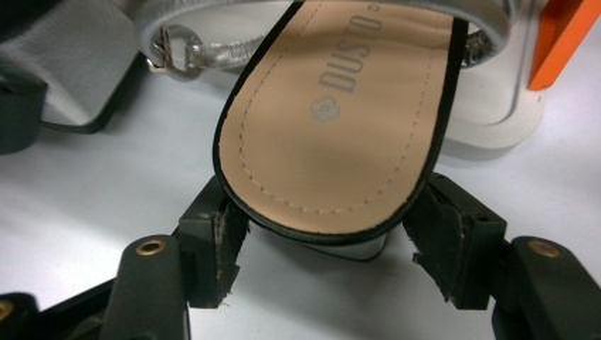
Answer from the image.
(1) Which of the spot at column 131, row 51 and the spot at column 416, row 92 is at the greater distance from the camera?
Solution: The spot at column 131, row 51
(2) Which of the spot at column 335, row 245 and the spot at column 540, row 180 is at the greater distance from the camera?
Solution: The spot at column 540, row 180
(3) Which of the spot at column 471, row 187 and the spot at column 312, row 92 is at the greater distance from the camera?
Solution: The spot at column 471, row 187
